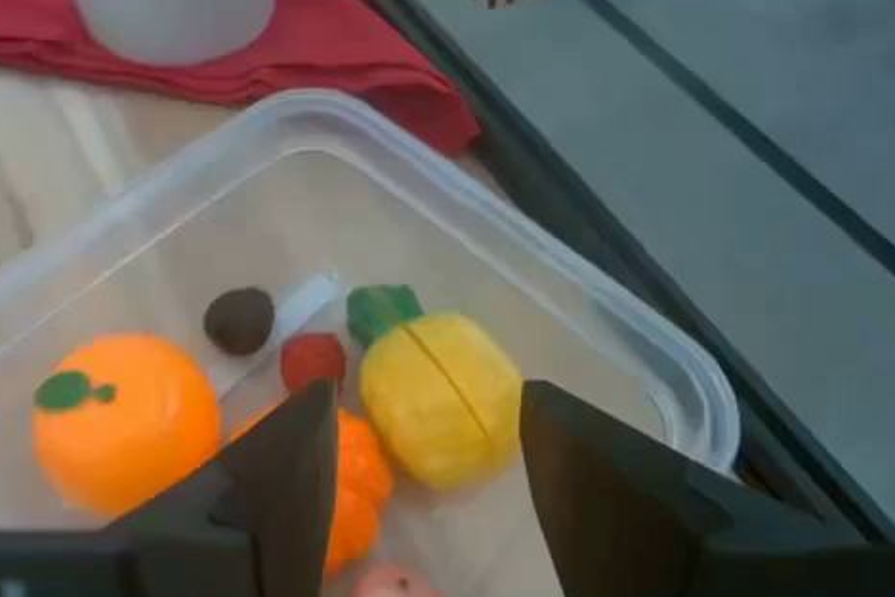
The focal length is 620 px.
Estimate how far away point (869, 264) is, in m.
1.34
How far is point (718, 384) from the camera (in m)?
0.17
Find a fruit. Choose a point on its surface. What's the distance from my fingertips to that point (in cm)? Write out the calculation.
Where the fingertips would meet: at (427, 422), depth ~ 10.9 cm
Fruit: at (124, 401), depth ~ 16.8 cm
Ahead = object depth - fingertip depth = 16.8 - 10.9 = 5.9 cm
Right of the fingertips ~ -7.6 cm
Down from the fingertips ~ 0.4 cm
Total distance = sqrt(ahead**2 + right**2 + down**2) = sqrt(5.9**2 + (-7.6)**2 + 0.4**2) = 9.6 cm
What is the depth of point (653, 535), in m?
0.07
